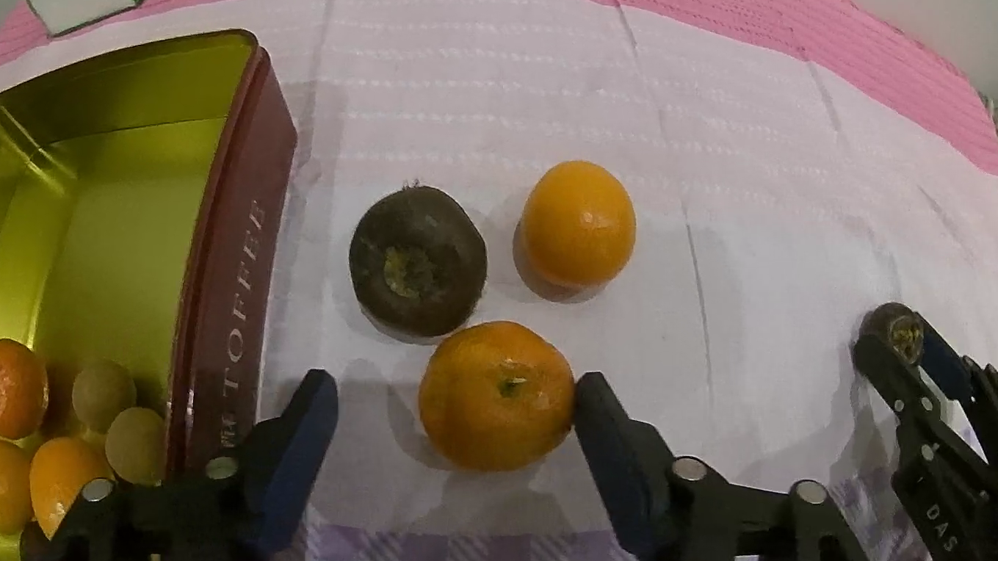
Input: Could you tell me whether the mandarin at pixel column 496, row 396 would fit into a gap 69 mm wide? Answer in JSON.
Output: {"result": true}
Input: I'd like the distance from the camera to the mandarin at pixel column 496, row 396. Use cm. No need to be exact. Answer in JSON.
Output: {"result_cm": 10}
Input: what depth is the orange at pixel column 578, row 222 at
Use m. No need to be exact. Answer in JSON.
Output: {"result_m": 0.12}
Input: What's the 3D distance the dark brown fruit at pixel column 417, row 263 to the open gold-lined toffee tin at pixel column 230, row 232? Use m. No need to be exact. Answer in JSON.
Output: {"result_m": 0.05}
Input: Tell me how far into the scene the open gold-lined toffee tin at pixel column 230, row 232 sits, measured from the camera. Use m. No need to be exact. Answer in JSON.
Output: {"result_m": 0.11}
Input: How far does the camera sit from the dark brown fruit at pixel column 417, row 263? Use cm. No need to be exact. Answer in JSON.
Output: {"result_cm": 12}
